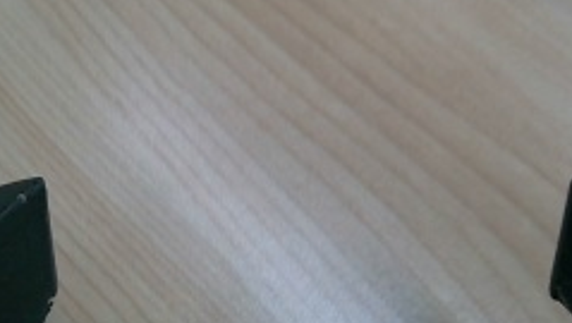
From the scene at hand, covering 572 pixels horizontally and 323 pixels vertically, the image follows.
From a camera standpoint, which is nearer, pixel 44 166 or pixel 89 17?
pixel 44 166

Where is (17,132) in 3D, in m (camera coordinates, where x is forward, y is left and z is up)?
(0.149, 0.079, 0.008)

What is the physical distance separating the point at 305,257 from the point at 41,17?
12.2 centimetres

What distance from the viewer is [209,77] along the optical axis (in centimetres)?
16.4

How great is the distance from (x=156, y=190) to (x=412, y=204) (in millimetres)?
70

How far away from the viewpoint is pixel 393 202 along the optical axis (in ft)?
0.47

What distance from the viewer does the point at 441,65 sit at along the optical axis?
0.563 feet

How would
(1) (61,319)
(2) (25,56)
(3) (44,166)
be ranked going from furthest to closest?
(2) (25,56), (3) (44,166), (1) (61,319)

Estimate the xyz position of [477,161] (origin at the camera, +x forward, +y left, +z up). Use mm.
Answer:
(153, -55, 0)

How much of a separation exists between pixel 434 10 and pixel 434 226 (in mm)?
83

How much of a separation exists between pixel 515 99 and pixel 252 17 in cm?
8.9

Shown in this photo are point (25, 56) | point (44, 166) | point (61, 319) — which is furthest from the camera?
point (25, 56)

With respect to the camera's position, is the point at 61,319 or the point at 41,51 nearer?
the point at 61,319

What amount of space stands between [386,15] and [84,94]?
0.10 metres

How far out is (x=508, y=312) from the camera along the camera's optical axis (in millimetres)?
131

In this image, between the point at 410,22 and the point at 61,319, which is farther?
the point at 410,22

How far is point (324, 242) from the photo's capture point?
0.449 ft

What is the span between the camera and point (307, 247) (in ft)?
0.45

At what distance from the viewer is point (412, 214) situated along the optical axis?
5.63 inches

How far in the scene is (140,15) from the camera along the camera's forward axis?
0.578ft

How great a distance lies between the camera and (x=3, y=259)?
7.0 centimetres

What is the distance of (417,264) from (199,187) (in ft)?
0.20

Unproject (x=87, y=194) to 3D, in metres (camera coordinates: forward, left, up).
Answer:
(0.140, 0.055, -0.009)
